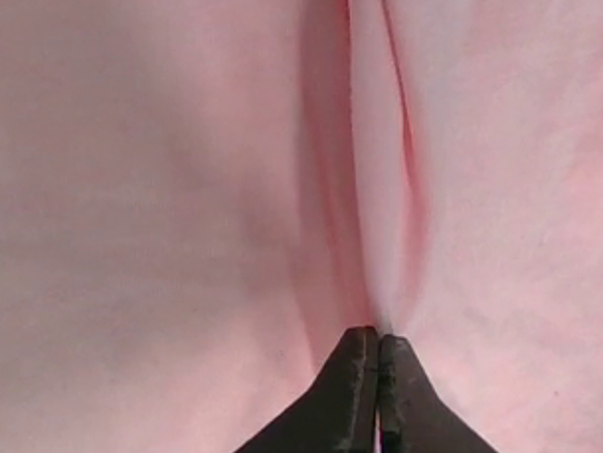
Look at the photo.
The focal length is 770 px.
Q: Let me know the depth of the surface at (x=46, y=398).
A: 148 millimeters
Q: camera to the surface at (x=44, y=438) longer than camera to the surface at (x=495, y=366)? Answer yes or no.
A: no
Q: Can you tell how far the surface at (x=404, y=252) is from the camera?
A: 168 millimeters
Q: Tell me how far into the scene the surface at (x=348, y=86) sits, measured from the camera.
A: 148 millimeters
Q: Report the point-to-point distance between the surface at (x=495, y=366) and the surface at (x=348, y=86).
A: 89 millimeters
